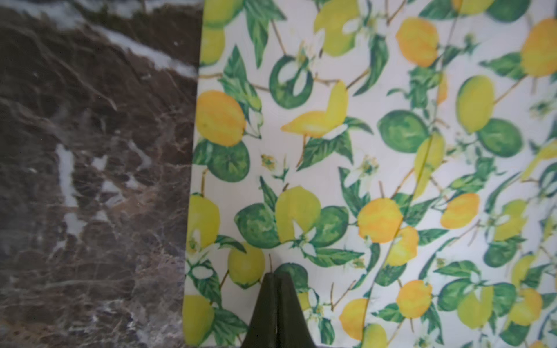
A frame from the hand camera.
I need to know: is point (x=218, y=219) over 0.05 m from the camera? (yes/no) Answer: Yes.
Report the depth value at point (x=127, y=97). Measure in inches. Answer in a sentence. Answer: Point (x=127, y=97) lies at roughly 3 in from the camera.
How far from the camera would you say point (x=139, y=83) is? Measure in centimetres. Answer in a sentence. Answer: The z-distance from the camera to point (x=139, y=83) is 9 cm.
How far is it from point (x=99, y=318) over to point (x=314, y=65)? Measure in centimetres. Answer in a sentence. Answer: The real-world distance between point (x=99, y=318) and point (x=314, y=65) is approximately 15 cm.
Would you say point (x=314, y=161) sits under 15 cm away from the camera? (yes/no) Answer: Yes.
